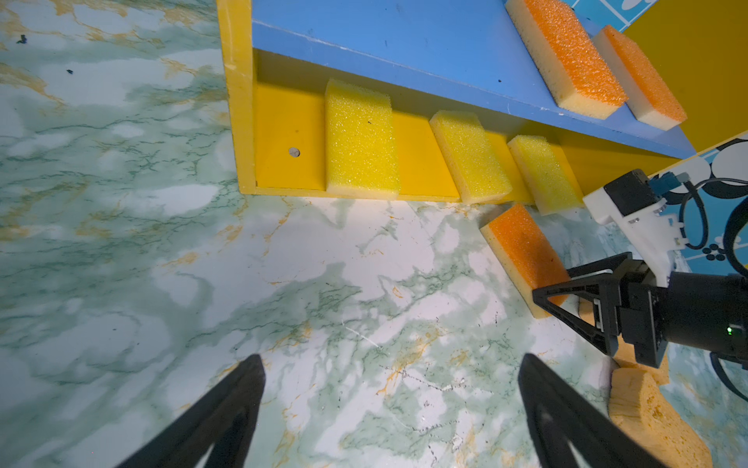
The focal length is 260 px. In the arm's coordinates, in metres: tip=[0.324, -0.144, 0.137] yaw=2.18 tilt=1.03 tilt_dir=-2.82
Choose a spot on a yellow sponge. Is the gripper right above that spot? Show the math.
Yellow sponge: at (359, 140)
Going straight down, the gripper lands at: (315, 370)
Gap right in the picture ≈ 0.012 m
Gap up in the picture ≈ 0.185 m
Picture right, in the arm's axes = (cos(yaw), sin(yaw)) = (cos(2.18), sin(2.18)) = (-0.572, 0.820)
Picture up, in the arm's axes = (-sin(yaw), cos(yaw)) = (-0.820, -0.572)
Move = gap right * picture right + gap up * picture up = 0.012 * (-0.572, 0.820) + 0.185 * (-0.820, -0.572) = (-0.159, -0.096) m
New position = tip + move = (0.324, -0.144) + (-0.159, -0.096) = (0.165, -0.240) m
Distance to move = sqrt((-0.159)^2 + (-0.096)^2) = 0.186 m
Lined up (within 0.02 m)? 0.186 >= 0.02, so no
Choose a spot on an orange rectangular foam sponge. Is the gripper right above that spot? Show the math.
Orange rectangular foam sponge: at (526, 254)
Going straight down, the gripper lands at: (315, 370)
Gap right in the picture ≈ 0.229 m
Gap up in the picture ≈ 0.113 m
Picture right, in the arm's axes = (cos(yaw), sin(yaw)) = (cos(2.18), sin(2.18)) = (-0.572, 0.820)
Picture up, in the arm's axes = (-sin(yaw), cos(yaw)) = (-0.820, -0.572)
Move = gap right * picture right + gap up * picture up = 0.229 * (-0.572, 0.820) + 0.113 * (-0.820, -0.572) = (-0.224, 0.123) m
New position = tip + move = (0.324, -0.144) + (-0.224, 0.123) = (0.100, -0.021) m
Distance to move = sqrt((-0.224)^2 + 0.123^2) = 0.256 m
Lined up (within 0.02 m)? 0.256 >= 0.02, so no
